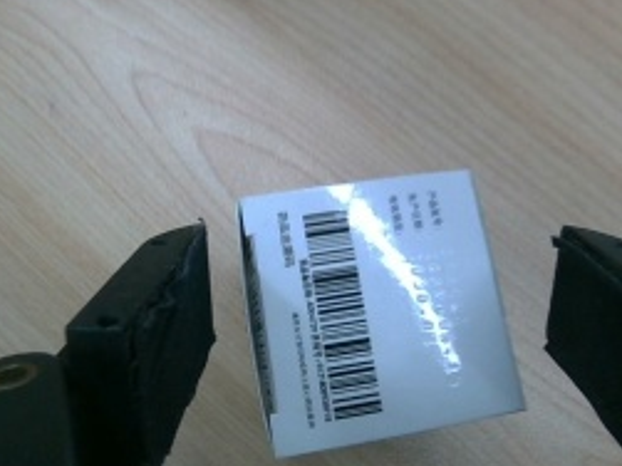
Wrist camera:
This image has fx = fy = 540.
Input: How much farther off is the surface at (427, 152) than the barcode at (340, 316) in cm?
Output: ~6.4 cm
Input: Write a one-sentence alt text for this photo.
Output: A small white box with a barcode sits on a wooden surface between two black gripper jaws.
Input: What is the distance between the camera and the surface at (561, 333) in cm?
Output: ~9.6 cm
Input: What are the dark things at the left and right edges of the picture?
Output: The gripper's jaws
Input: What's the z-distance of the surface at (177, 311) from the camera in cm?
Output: ~8.2 cm
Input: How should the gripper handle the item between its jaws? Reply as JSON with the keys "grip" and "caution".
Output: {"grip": "close the jaws gently on two opposite sides", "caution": "squeezing too hard could crush it"}
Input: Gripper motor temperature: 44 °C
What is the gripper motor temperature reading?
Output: 44 °C
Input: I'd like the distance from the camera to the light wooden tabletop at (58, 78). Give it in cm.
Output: ~16.7 cm
